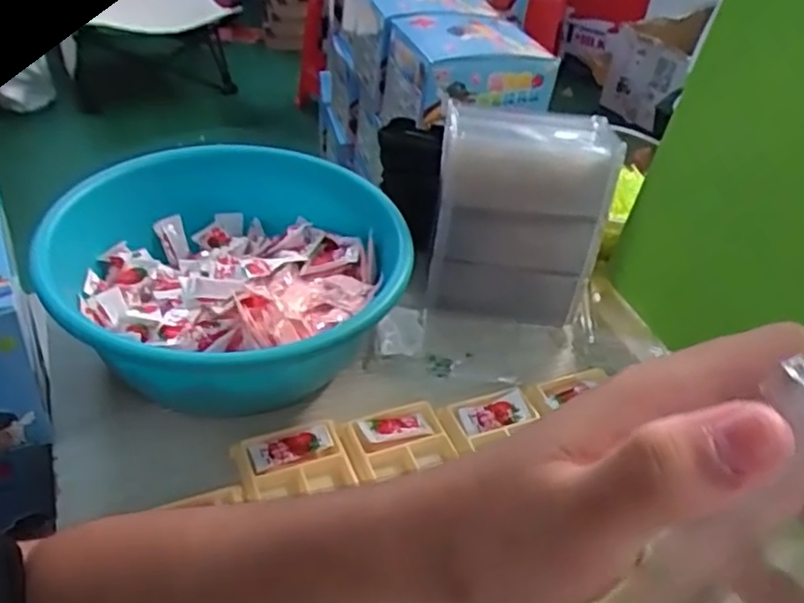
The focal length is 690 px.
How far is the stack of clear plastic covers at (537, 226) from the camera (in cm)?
61.7
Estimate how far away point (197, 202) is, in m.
0.510
